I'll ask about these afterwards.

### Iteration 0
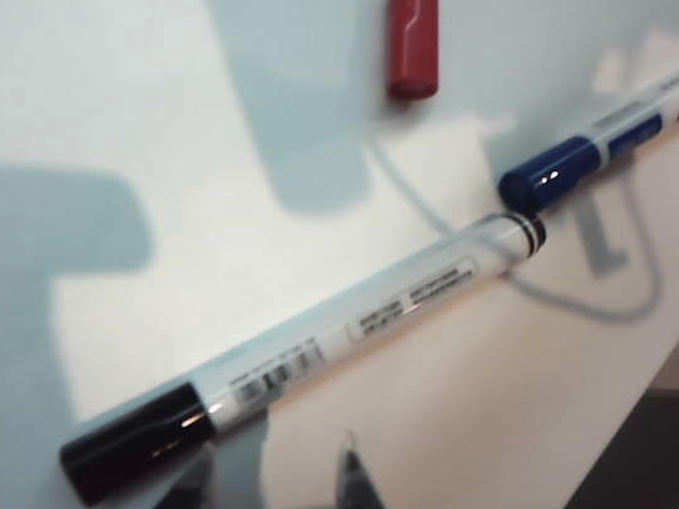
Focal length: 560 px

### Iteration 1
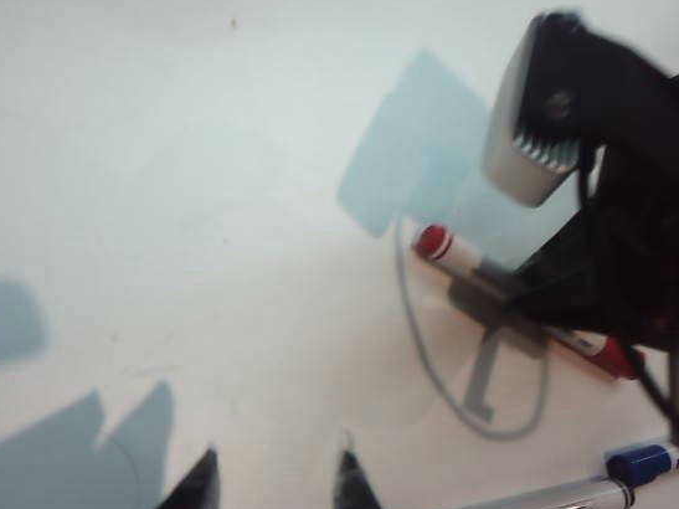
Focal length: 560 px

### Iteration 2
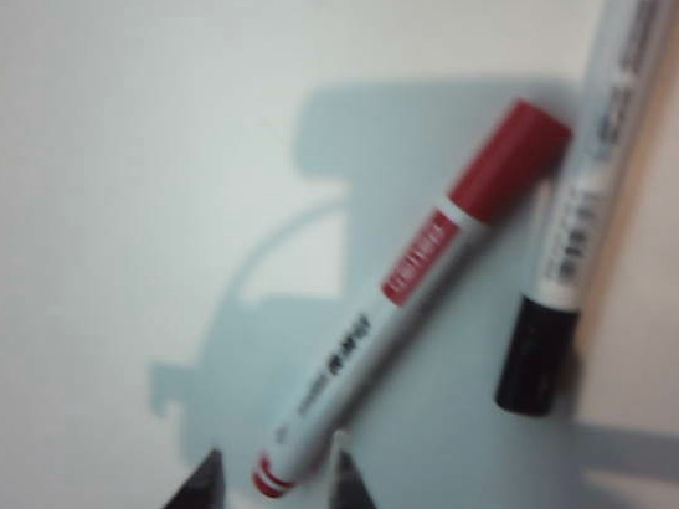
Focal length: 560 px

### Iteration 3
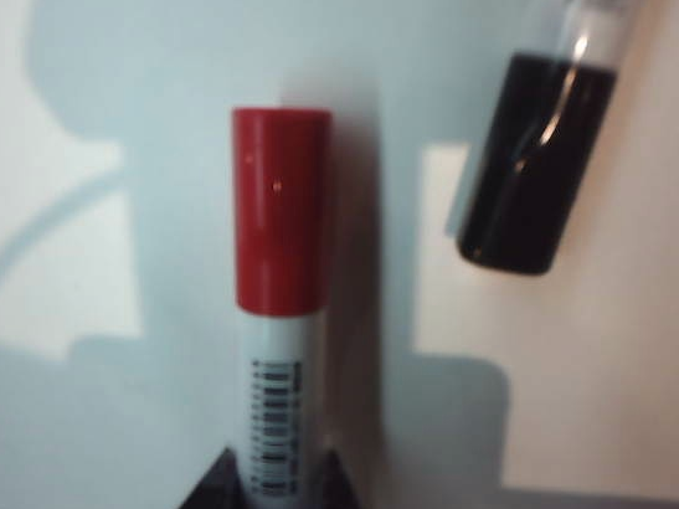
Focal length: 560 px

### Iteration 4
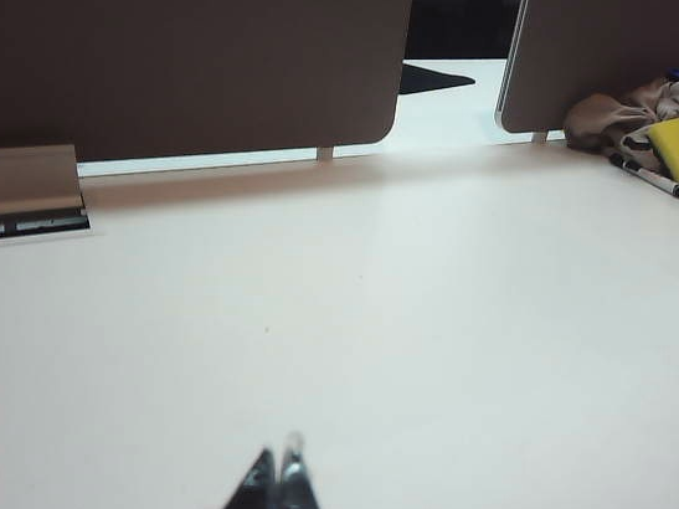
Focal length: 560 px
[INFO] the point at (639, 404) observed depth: 15 in.
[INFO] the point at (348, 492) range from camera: 12 in.
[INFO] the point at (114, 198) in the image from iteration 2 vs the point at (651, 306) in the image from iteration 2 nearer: The point at (651, 306) in the image from iteration 2.
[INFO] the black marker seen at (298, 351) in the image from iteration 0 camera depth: 6 in.
